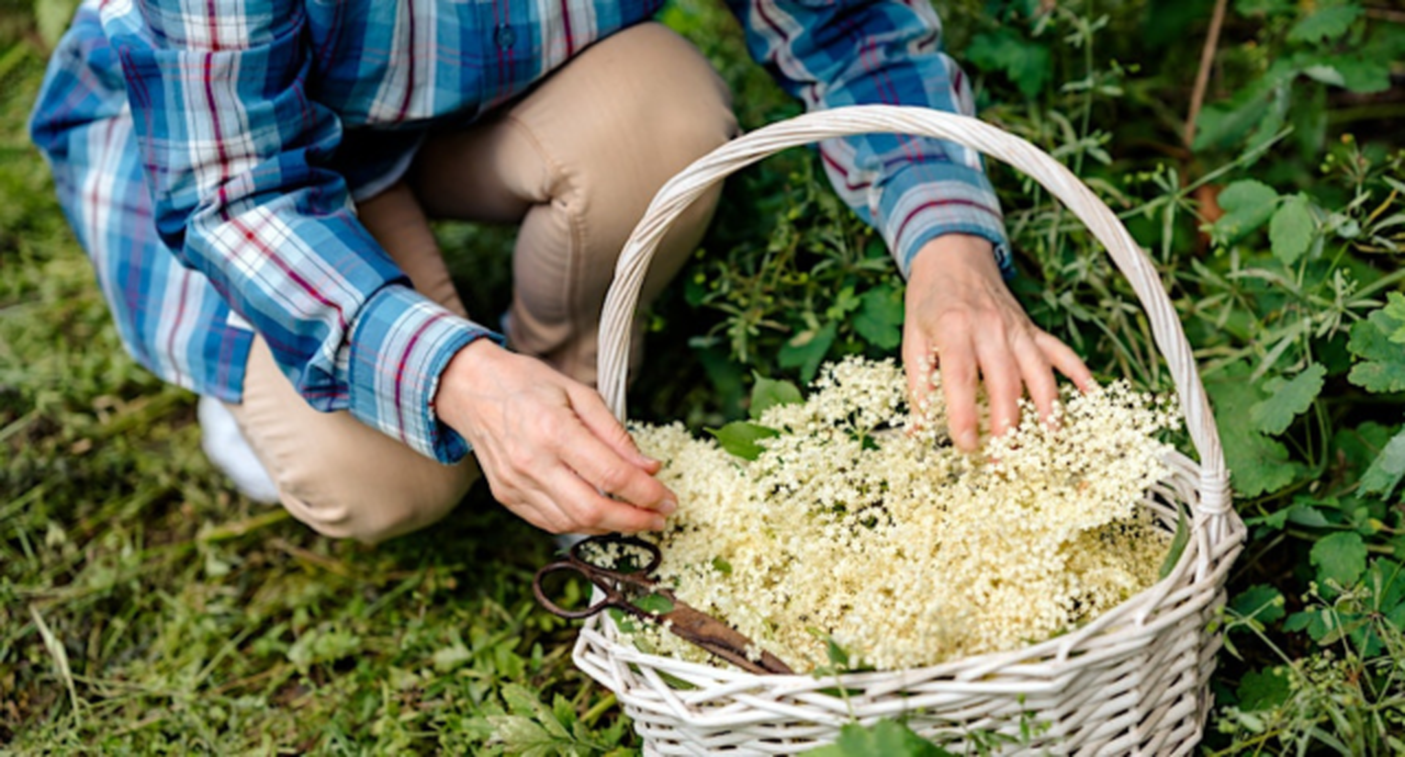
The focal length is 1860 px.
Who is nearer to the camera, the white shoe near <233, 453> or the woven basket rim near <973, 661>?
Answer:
The woven basket rim.
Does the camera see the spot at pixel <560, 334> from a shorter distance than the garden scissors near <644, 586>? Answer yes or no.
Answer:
No.
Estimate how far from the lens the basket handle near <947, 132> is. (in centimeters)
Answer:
Roughly 123.3 cm.
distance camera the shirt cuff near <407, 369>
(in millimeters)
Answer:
Roughly 1324 mm.
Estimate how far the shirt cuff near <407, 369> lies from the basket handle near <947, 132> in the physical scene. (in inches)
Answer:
Roughly 16.3 in.
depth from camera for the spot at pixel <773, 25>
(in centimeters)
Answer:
Roughly 158.3 cm.
